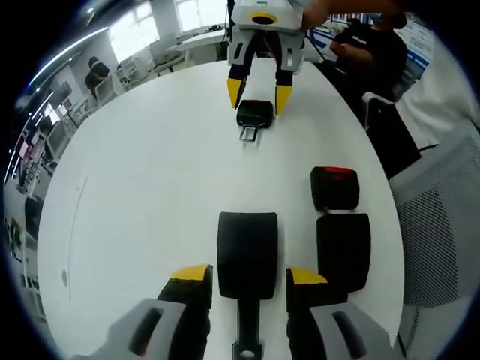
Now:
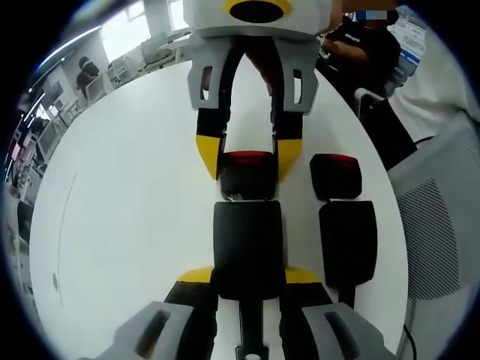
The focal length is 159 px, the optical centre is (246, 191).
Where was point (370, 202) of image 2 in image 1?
[366, 215]
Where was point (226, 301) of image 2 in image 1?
[226, 299]
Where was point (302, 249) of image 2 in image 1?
[299, 255]
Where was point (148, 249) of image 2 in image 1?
[157, 248]
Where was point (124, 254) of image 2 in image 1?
[134, 252]
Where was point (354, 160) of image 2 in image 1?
[353, 172]
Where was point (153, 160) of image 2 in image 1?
[162, 164]
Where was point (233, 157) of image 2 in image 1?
moved
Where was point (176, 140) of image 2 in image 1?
[185, 146]
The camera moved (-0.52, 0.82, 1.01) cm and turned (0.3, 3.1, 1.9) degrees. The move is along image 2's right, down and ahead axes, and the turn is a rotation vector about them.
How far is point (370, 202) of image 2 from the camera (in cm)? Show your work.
Same point in image 1: (366, 215)
Lens distortion: too large to triangulate
Estimated depth ≈ 11.7 cm
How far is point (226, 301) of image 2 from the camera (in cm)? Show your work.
Same point in image 1: (226, 299)
Lens distortion: too large to triangulate
Estimated depth ≈ 11.3 cm
